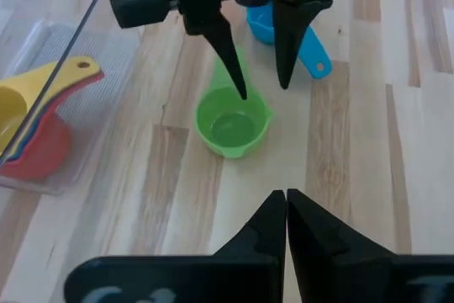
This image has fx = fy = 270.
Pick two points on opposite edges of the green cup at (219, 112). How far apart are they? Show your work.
Real size ≈ 7.0 cm
Edges: (196, 125), (258, 93)
Size in the image = sqrt((258 - 196)^2 + (125 - 93)^2) = 70 px
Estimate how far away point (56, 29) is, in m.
0.347
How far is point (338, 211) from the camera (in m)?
0.273
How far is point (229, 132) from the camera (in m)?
0.299
